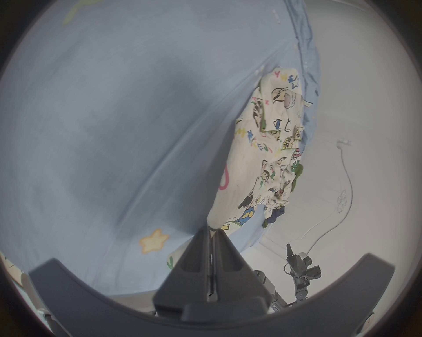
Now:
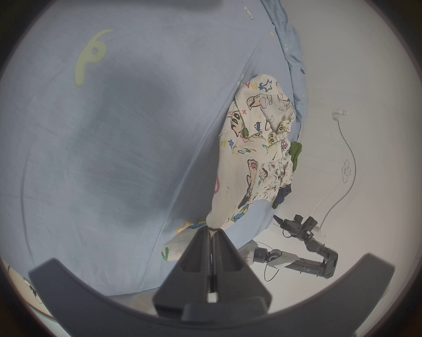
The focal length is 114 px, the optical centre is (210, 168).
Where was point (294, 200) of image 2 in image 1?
[284, 223]
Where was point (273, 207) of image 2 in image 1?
[263, 225]
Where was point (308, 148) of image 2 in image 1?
[308, 173]
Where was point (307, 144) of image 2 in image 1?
[308, 169]
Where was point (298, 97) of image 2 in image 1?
[307, 117]
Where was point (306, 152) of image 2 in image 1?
[305, 177]
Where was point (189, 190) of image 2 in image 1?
[164, 187]
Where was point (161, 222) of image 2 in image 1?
[117, 222]
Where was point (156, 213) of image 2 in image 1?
[110, 207]
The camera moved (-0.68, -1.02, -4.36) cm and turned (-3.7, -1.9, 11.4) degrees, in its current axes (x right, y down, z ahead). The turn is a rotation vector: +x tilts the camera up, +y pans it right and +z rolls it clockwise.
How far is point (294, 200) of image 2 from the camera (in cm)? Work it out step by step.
In image 1: (284, 223)
Lens distortion: too large to triangulate
Estimated depth: about 87.1 cm
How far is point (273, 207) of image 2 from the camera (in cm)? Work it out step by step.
In image 1: (263, 225)
Lens distortion: too large to triangulate
Estimated depth: about 68.8 cm
